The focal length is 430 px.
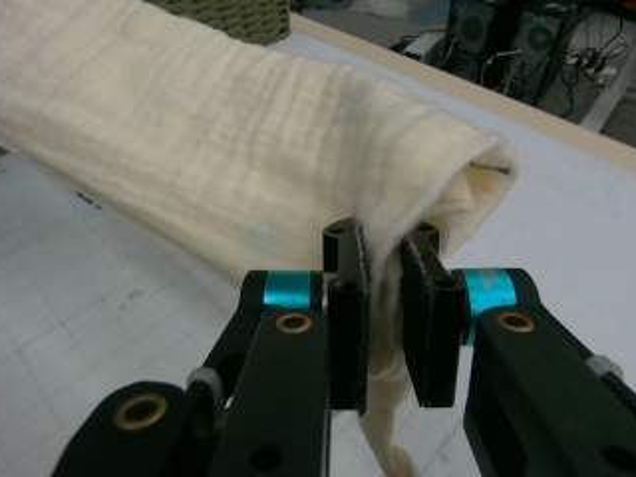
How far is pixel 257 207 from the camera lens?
0.11m

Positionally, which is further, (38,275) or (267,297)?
(38,275)

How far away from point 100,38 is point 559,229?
0.959ft

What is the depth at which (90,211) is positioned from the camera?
317 millimetres

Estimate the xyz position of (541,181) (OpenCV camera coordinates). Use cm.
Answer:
(17.6, -4.5, 33.3)

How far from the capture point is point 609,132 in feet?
4.99

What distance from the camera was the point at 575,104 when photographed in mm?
1651

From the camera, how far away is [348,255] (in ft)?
0.28

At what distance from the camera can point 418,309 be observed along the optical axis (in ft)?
0.27

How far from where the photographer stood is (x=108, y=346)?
0.792ft

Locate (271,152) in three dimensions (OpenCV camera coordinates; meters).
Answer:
(-0.012, -0.023, 0.113)

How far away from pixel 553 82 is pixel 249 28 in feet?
5.44

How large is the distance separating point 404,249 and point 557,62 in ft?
6.15

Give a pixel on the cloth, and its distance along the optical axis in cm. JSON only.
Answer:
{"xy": [187, 140], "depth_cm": 12.4}

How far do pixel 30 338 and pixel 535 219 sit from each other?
330mm

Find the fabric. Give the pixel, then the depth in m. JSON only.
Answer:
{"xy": [386, 328], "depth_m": 0.095}

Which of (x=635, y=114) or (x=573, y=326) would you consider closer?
(x=573, y=326)

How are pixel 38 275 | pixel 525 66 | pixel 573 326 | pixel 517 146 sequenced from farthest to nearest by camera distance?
pixel 525 66 > pixel 517 146 > pixel 38 275 > pixel 573 326

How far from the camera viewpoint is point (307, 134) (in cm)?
11.2
